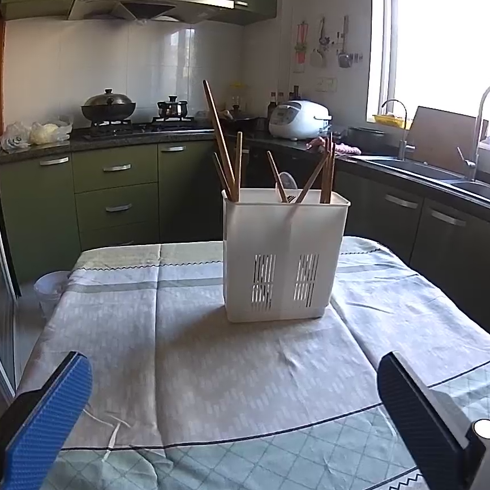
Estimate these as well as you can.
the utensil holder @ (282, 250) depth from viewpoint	39.6 cm.
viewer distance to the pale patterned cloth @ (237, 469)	24.8 cm.
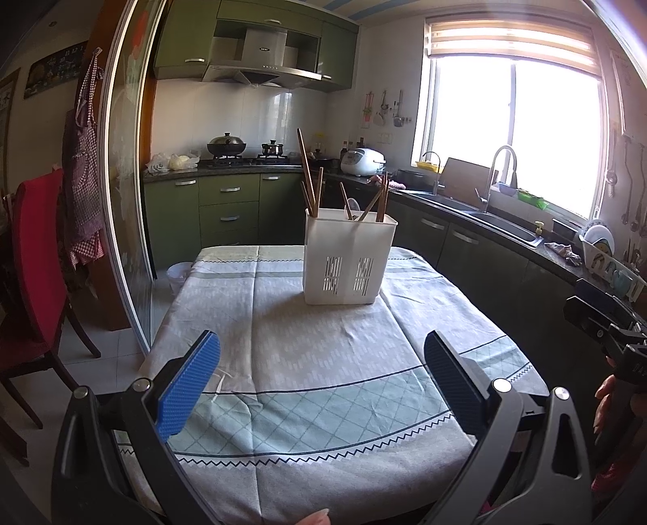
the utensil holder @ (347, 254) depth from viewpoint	39.3 cm.
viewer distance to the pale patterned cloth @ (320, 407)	25.3 cm.
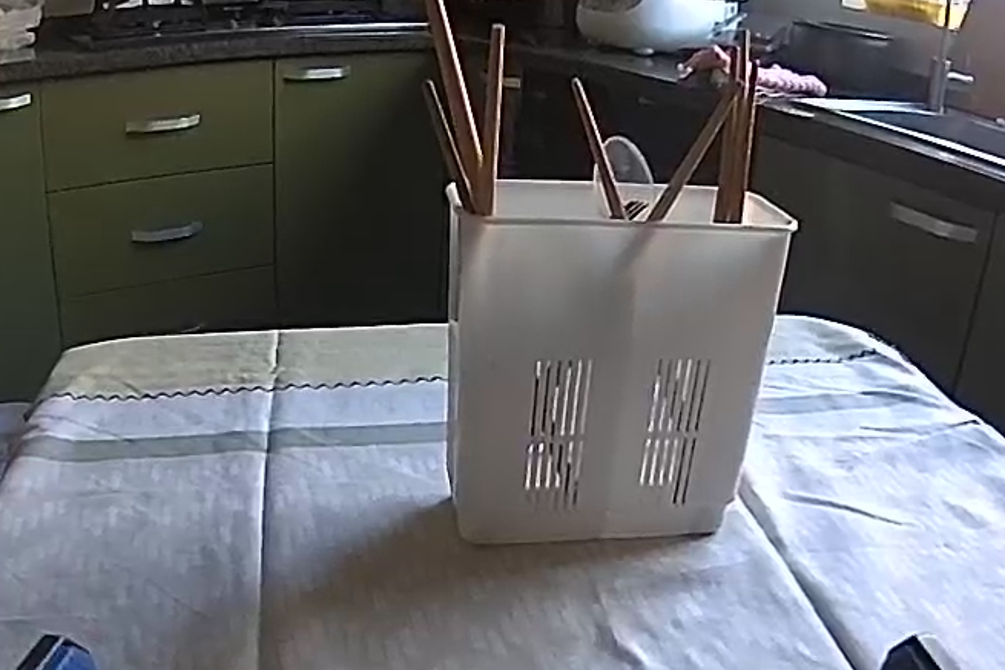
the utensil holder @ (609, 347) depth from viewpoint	39.3 cm.
